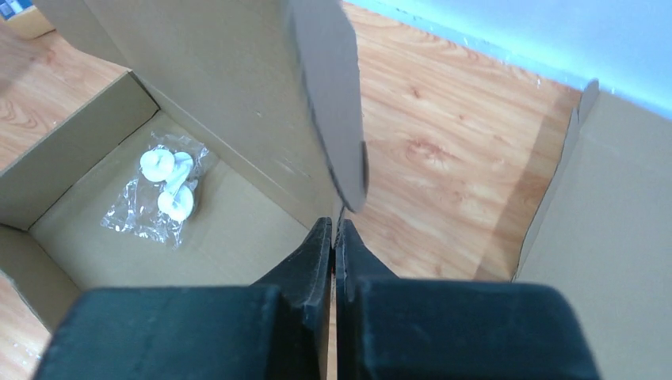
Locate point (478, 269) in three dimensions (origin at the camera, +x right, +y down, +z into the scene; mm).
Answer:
(136, 76, 315)

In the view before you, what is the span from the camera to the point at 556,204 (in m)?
0.33

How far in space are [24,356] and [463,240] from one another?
1.333 ft

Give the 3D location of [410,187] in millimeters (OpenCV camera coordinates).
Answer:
(79, -1, 344)

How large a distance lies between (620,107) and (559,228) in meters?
0.16

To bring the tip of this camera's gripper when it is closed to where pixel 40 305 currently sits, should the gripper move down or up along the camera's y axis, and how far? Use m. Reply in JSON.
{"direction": "down", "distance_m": 0.072}

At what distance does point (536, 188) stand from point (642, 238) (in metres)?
0.10

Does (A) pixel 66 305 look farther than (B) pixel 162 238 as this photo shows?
No

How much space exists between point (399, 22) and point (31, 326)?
498 mm

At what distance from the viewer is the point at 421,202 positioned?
1.112 feet

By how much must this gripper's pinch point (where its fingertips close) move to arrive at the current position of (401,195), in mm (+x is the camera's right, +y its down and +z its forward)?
(75, -10, 192)

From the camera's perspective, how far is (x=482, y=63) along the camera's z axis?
0.40m

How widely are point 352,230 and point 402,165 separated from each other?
0.776 ft

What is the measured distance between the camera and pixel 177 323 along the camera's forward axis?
32mm

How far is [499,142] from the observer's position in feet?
1.18

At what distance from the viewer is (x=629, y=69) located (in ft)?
1.20

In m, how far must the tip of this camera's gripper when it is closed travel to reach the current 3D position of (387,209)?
0.20

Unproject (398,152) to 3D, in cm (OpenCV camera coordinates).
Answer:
(6.9, -3.8, 35.8)

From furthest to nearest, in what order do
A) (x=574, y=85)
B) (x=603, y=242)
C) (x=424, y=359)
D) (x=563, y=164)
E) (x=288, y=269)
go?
(x=574, y=85) > (x=563, y=164) > (x=603, y=242) > (x=288, y=269) > (x=424, y=359)

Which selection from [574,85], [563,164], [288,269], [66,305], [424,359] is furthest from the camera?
[574,85]

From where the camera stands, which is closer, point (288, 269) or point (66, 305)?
point (288, 269)

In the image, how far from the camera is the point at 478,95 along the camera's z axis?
0.38 metres

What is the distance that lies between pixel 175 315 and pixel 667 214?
446 mm

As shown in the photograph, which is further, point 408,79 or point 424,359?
point 408,79

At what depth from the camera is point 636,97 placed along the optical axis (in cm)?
38.8

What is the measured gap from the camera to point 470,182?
0.34 m

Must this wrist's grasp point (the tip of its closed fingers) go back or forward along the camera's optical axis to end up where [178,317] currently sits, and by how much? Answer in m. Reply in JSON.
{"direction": "back", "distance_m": 0.117}
